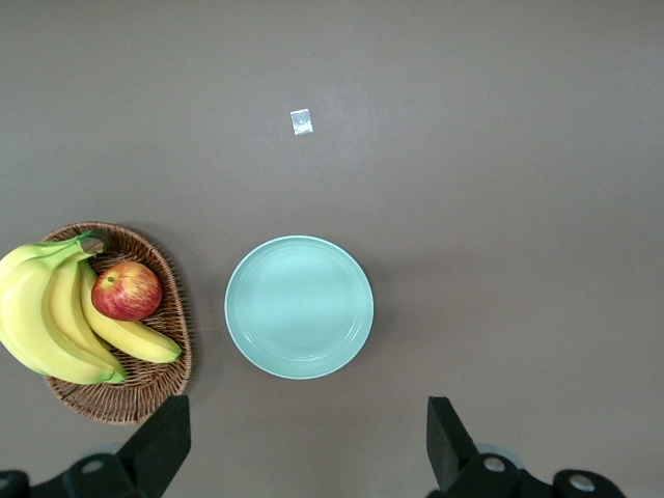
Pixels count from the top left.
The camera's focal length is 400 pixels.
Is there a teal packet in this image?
No.
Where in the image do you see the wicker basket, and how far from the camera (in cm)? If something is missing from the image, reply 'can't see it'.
(x=157, y=385), 56 cm
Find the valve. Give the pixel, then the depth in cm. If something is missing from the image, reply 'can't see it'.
can't see it
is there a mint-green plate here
Yes.
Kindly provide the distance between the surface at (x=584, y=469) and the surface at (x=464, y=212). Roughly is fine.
43 cm.
